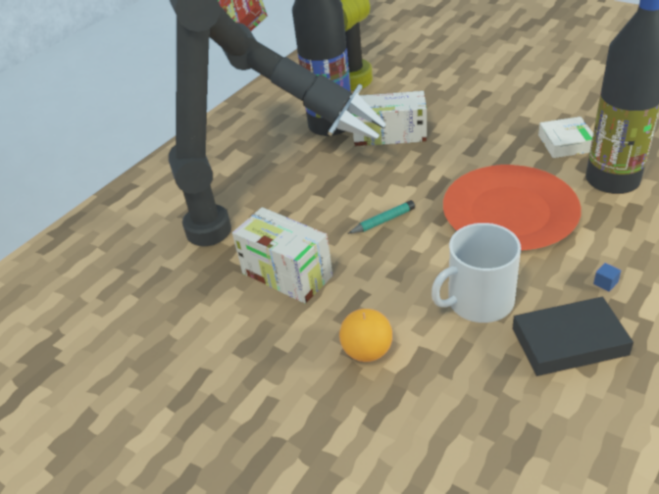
The camera is separated from the box at (x=566, y=136) by 119.3 cm.
The range from the camera to the spot at (x=225, y=147) is 132.0 cm.
The depth gap between the mug at (x=481, y=285) and the farther spot at (x=628, y=150) is 15.8 cm.
In this image, the spot at (x=581, y=61) is behind the spot at (x=220, y=477) by roughly 62.3 cm.
